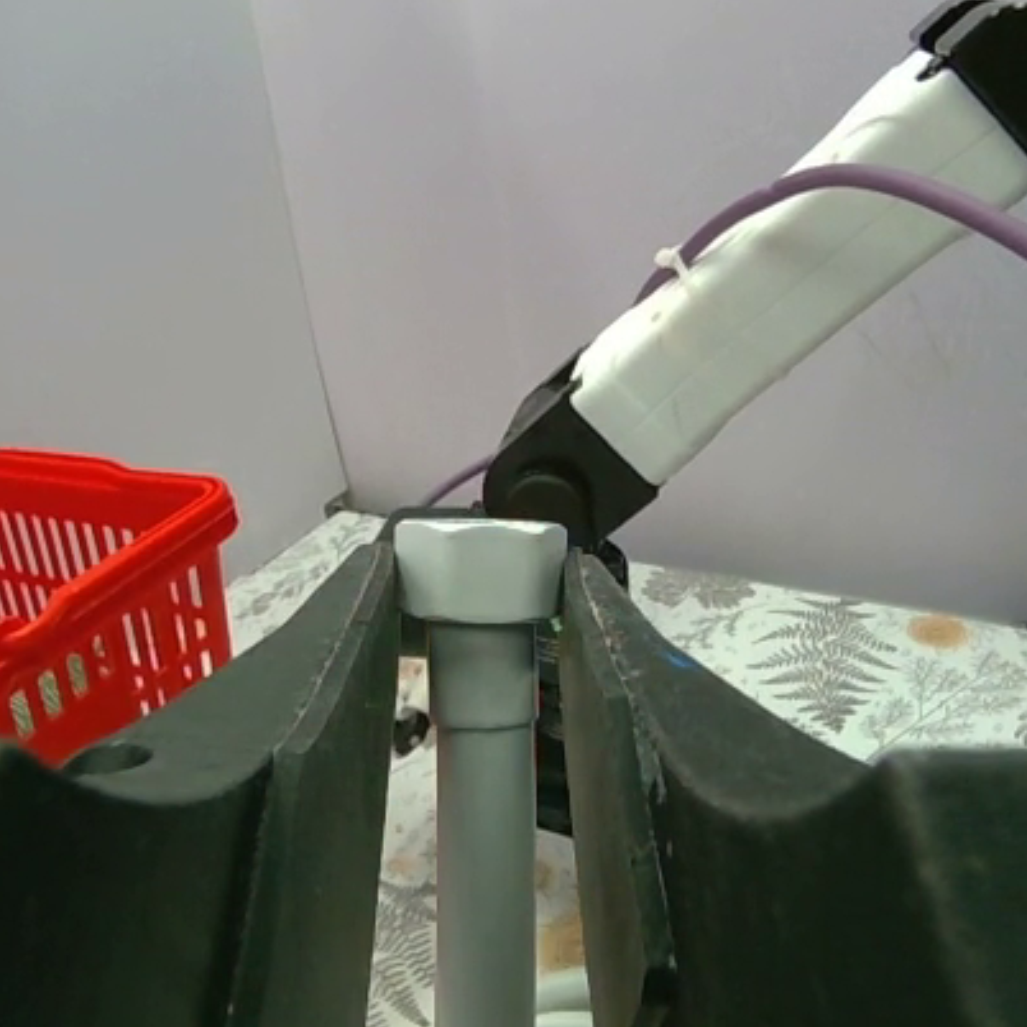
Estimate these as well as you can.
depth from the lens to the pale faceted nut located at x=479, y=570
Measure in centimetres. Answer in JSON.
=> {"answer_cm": 13.2}
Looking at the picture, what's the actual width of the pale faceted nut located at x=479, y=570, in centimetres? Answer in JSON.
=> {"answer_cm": 1.4}
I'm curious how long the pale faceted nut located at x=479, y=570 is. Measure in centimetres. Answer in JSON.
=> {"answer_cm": 2.1}
